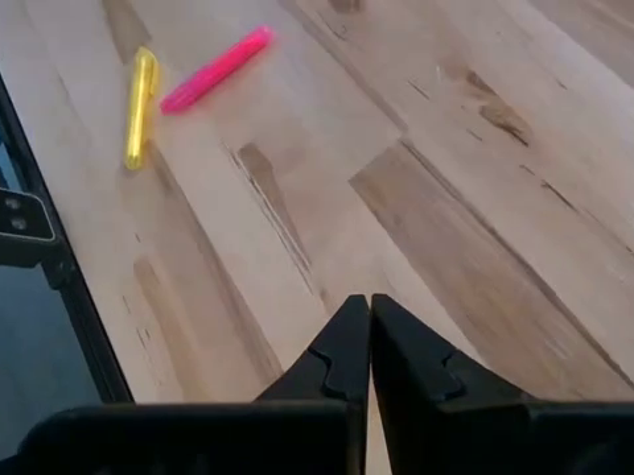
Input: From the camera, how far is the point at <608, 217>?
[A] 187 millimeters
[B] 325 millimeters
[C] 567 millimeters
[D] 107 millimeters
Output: A
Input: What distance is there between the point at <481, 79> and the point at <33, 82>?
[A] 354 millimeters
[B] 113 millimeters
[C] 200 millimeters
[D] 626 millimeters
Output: A
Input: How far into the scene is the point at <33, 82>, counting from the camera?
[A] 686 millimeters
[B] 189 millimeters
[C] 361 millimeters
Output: C
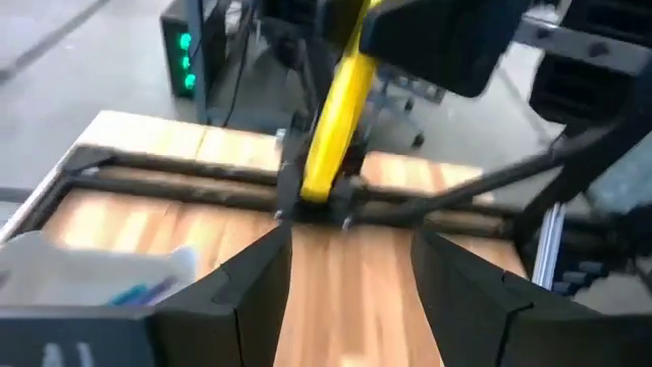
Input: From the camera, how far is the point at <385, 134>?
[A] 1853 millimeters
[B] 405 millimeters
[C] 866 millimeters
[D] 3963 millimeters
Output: A
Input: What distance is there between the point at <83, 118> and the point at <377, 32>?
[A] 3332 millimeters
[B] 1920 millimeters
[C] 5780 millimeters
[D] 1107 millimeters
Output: B
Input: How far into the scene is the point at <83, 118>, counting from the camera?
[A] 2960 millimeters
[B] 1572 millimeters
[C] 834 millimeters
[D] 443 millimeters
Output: B
